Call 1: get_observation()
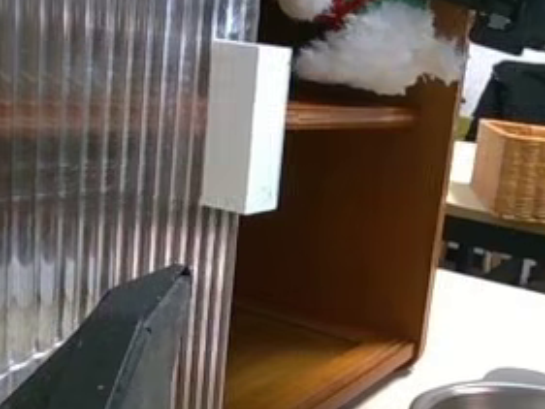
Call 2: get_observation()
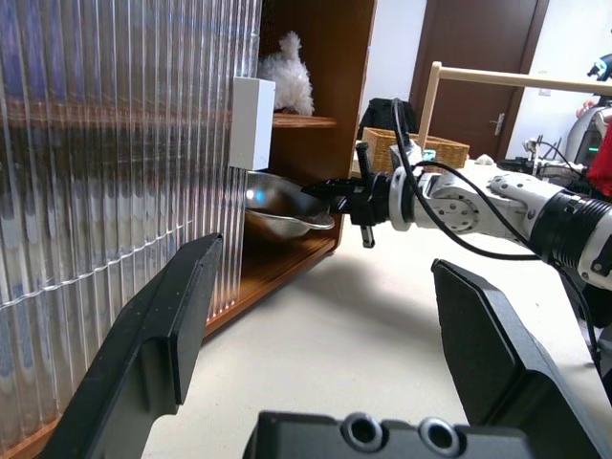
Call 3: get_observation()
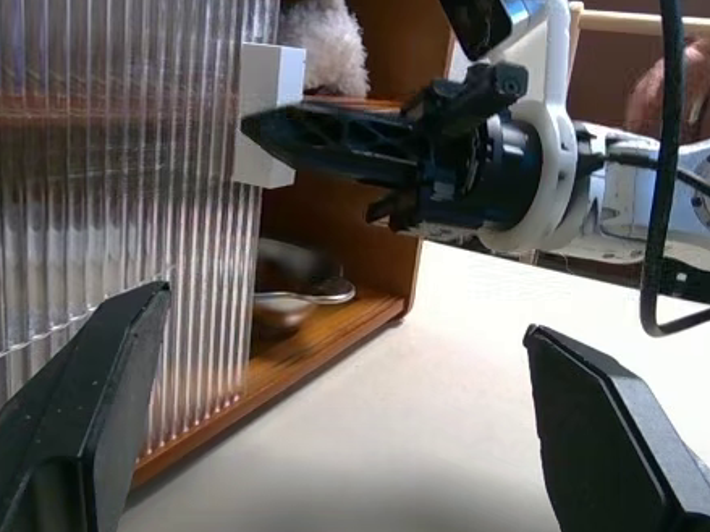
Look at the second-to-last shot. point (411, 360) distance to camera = 313 millimeters
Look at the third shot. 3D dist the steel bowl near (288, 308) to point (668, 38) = 266 millimeters
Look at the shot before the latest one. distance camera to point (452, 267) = 101 millimeters
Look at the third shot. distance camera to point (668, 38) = 223 millimeters
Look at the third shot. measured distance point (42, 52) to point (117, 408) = 152 millimeters
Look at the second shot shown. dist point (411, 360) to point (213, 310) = 168 millimeters
